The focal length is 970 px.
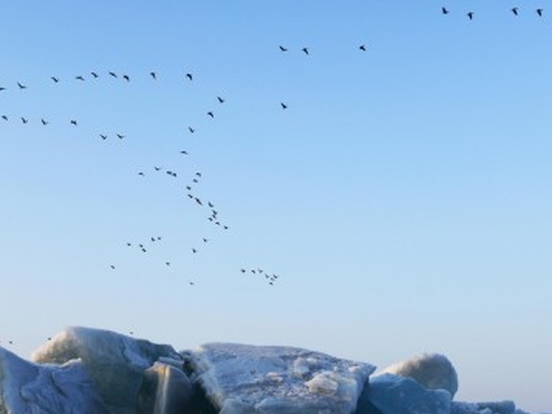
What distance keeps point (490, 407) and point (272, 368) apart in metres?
4.78

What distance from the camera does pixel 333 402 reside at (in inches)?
438

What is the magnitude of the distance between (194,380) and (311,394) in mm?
1566

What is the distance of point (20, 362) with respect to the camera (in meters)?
10.7

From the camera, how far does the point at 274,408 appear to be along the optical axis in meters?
10.8

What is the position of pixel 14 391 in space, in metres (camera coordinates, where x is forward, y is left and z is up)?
(10.32, 2.84, -2.02)

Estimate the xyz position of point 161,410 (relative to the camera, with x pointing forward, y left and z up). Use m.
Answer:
(11.27, 1.34, -2.39)

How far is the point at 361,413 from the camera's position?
12301mm

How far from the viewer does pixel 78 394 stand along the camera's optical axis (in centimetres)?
1098

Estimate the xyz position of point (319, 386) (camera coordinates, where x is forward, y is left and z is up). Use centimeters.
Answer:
(1142, -50, -211)

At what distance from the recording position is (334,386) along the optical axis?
11.4 m

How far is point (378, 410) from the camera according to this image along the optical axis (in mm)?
12444

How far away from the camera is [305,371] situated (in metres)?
12.1

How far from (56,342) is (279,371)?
2807 millimetres

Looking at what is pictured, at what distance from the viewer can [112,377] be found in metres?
11.7

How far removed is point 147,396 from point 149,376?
0.80ft
